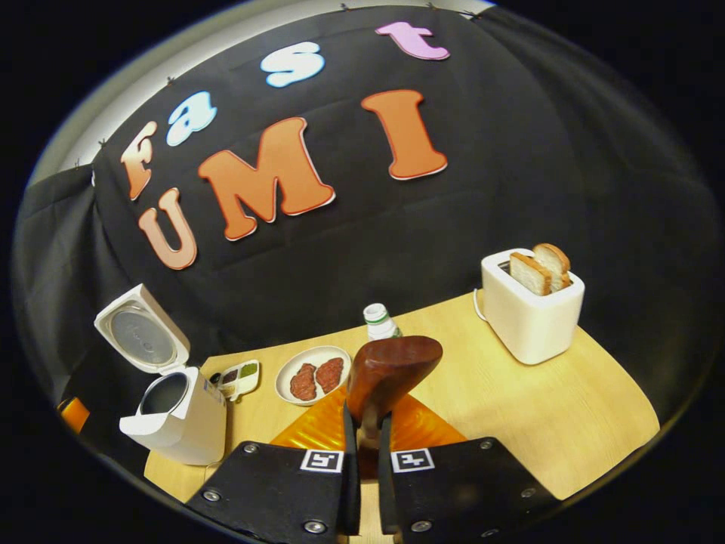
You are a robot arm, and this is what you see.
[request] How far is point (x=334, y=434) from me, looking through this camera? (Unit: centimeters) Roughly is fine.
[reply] 8 cm or so.
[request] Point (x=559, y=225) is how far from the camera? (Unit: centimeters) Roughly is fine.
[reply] That's 56 cm.
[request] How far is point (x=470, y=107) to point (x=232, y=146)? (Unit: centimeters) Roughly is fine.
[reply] Approximately 65 cm.
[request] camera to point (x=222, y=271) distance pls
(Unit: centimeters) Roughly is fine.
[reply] The depth is 66 cm.
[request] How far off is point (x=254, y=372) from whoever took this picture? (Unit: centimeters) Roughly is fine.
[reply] 55 cm from the camera.
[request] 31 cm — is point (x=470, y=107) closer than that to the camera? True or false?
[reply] false
